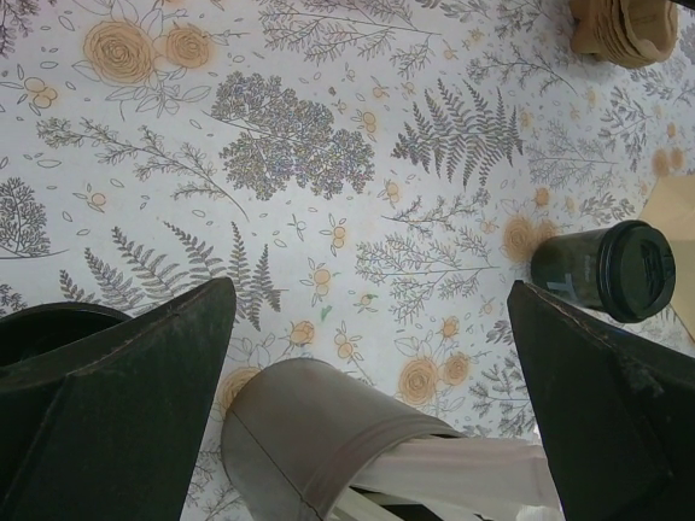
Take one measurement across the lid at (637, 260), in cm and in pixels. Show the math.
True size ≈ 8.4 cm
Edges: (637, 221), (637, 321)
Apparent size = 321 - 221 = 100 px
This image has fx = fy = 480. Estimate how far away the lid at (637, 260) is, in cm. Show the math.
Distance = focal length · true size / apparent size = 480 · 8.4 / 100 = 40.3 cm
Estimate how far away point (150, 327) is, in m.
0.100
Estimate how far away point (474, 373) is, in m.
0.435
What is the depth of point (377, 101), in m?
0.387
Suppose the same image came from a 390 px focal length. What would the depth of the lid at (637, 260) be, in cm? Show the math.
Distance = focal length · true size / apparent size = 390 · 8.4 / 100 = 32.8 cm
